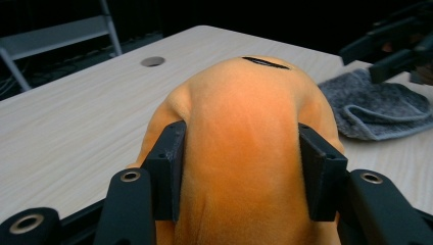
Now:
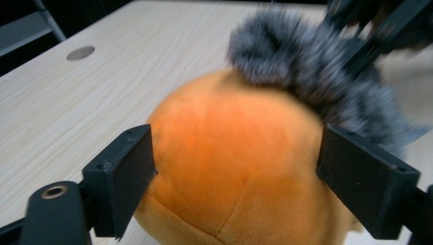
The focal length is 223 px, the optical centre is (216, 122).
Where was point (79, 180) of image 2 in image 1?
hidden
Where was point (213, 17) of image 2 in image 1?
[273, 53]
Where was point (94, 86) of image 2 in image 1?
[165, 91]
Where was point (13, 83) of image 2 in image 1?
[97, 75]
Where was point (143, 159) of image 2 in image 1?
on the gripper
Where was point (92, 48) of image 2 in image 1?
[163, 59]
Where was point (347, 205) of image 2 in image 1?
on the gripper
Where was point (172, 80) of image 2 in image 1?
hidden
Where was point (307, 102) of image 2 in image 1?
moved
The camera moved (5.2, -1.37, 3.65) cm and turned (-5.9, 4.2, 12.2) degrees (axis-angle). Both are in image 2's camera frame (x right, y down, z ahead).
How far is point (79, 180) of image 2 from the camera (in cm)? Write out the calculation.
Match in image 1: hidden, so can't triangulate
Depth by eye ~ 20.8 cm
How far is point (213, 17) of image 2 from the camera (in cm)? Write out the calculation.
Match in image 1: (273, 53)
Lens distortion: small
With the camera's turn undone = (273, 53) rotated by (5.9, -4.2, -12.2) degrees = (239, 19)
Shift in x = 239 - 213 = 26 px
Pixels from centre = 239 - 216 = 23 px
Depth = (focal length * move right - pixels from centre * move ahead) / shift = (223 * 5.2 - 23 * 3.65) / 26 = (1159.6 - 83.95) / 26 = 1075.65 / 26 = 41.4 cm
